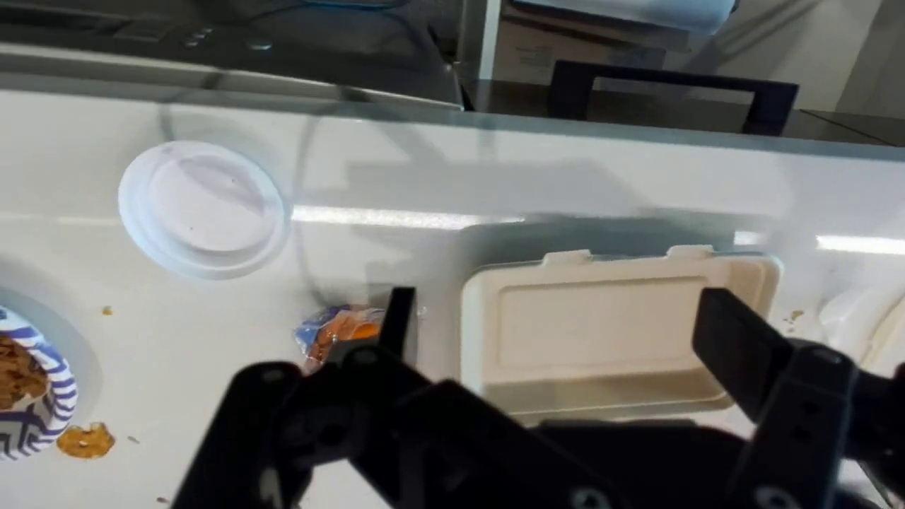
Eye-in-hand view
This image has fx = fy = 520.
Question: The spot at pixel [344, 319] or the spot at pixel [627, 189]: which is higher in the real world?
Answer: The spot at pixel [344, 319]

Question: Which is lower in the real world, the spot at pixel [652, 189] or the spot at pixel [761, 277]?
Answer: The spot at pixel [652, 189]

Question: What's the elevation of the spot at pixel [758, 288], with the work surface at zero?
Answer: 2.2 centimeters

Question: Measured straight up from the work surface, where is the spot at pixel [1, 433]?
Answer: 2.3 centimeters

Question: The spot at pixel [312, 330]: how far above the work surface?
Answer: 2.6 centimeters

